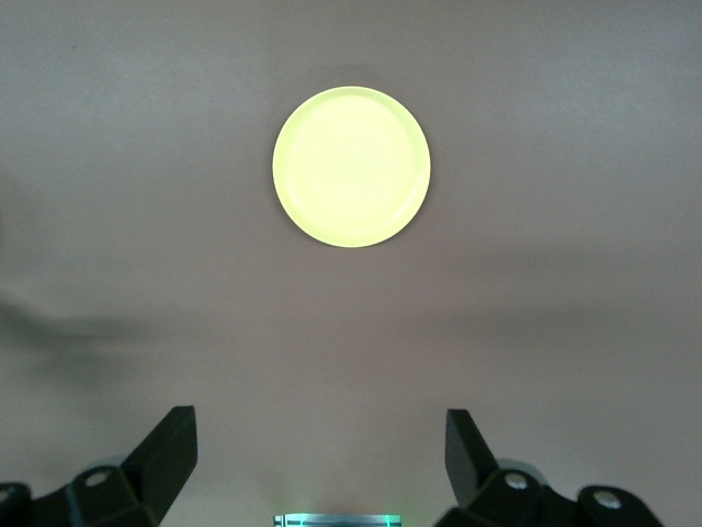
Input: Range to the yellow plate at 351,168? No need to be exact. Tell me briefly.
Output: It's about 512 mm away.
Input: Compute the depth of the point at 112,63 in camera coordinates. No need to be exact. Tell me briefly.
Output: I'd say 489 mm.
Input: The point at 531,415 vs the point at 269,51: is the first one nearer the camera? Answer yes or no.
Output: No.
